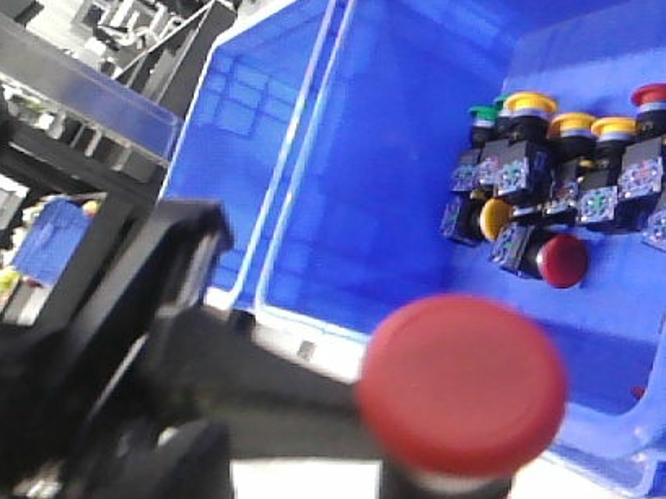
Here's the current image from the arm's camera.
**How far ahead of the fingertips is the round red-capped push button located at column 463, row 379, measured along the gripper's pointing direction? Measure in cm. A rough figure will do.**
3

